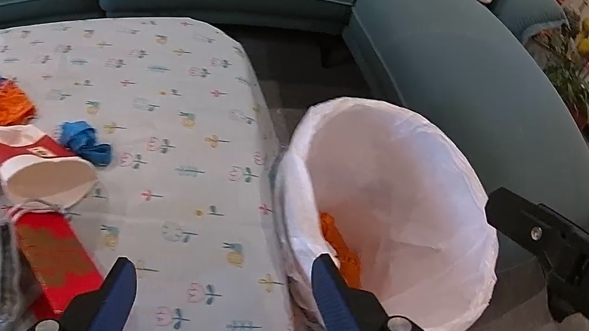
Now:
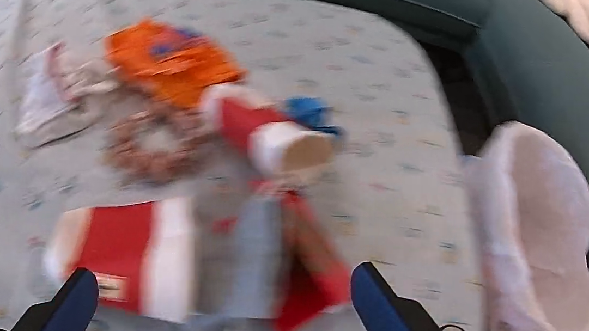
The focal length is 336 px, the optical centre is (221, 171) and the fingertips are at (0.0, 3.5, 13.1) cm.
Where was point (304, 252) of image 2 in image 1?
[31, 266]
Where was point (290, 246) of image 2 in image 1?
[19, 262]
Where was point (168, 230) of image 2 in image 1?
out of view
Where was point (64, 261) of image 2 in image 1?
out of view
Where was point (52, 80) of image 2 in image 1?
out of view
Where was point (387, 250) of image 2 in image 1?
[149, 257]
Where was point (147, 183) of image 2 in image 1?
out of view
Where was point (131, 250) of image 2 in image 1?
out of view
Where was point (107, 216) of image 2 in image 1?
out of view
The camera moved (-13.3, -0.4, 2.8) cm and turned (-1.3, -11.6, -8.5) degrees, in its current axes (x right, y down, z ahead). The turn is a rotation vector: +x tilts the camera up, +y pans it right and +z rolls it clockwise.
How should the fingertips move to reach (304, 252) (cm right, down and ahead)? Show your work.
Match in image 1: (31, 266)
Lens distortion: too large to triangulate
Depth by eye ≈ 17.6 cm
Right of the camera ≈ 4.5 cm
Down from the camera ≈ 4.4 cm
Offset = (right, down, depth) - fingertips = (4.5, 4.4, 17.6) - (0.0, 3.5, 13.1) = (4.5, 0.9, 4.5) cm
Would closing now pinch that exact spot? no
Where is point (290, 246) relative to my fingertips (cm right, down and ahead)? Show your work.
Match in image 1: (19, 262)
Lens distortion: too large to triangulate
Depth by eye ≈ 17.5 cm
Right of the camera = (x - centre x) · depth / focal length = (290 - 221) · 17.5 / 336 = 3.6 cm
Down from the camera = (y - centre y) · depth / focal length = (246 - 171) · 17.5 / 336 = 3.9 cm
Offset = (right, down, depth) - fingertips = (3.6, 3.9, 17.5) - (0.0, 3.5, 13.1) = (3.6, 0.4, 4.4) cm
Would closing now pinch that exact spot? no
